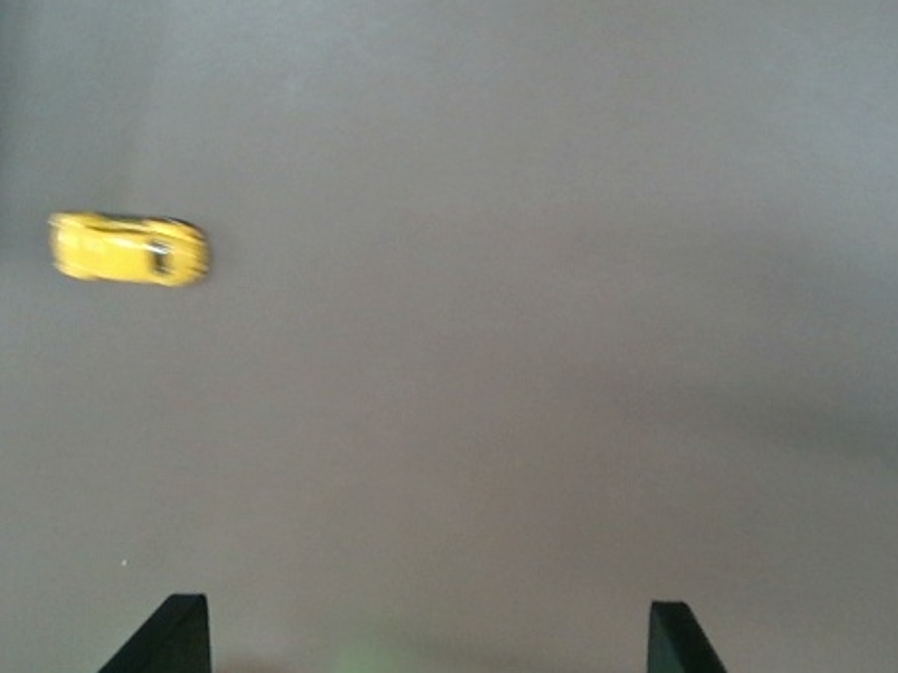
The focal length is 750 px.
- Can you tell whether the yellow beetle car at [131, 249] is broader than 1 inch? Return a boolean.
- True
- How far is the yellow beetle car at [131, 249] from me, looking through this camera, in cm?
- About 55.5 centimetres.
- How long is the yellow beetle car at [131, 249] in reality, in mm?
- Around 123 millimetres, longest side.
